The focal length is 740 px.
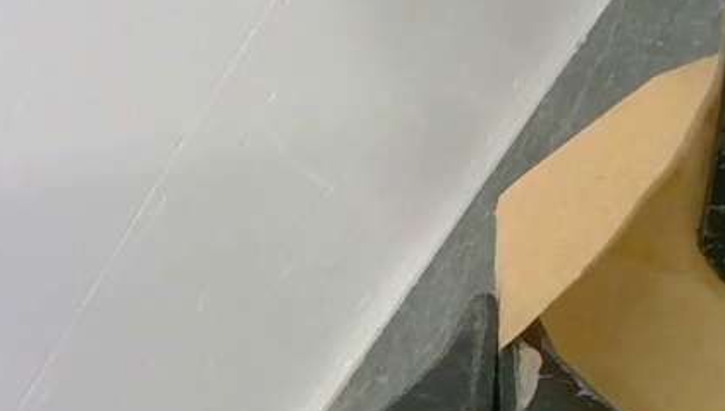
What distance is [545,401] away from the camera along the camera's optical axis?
8.8 cm

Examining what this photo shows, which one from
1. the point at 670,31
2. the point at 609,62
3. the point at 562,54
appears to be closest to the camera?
the point at 670,31

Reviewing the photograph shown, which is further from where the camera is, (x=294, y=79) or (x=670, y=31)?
(x=294, y=79)

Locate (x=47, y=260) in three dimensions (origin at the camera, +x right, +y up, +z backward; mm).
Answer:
(-240, -43, -637)

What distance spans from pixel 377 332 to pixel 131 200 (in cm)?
24.5

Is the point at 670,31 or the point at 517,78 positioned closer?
the point at 670,31

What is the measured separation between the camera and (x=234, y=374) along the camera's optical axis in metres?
0.72

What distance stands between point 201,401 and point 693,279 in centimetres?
64.7

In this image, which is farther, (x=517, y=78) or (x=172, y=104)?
(x=517, y=78)

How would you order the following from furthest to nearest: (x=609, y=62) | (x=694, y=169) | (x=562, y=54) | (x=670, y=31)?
(x=562, y=54), (x=609, y=62), (x=670, y=31), (x=694, y=169)

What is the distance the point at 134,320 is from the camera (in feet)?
2.22

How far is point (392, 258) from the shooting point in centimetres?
71.3

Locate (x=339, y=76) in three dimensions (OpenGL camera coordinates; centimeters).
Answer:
(-1.6, 10.6, -62.8)

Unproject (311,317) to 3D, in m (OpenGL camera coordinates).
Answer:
(-0.044, -0.105, -0.720)

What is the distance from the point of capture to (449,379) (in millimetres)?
98

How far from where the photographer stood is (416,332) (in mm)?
665

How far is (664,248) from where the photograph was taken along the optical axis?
13.8 cm

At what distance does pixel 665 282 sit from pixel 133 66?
0.52 meters

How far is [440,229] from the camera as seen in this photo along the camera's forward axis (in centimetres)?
69.4

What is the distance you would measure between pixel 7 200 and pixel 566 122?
0.43 meters

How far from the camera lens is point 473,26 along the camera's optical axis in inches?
25.06

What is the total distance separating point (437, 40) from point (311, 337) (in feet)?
1.00

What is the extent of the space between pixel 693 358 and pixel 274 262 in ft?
1.85
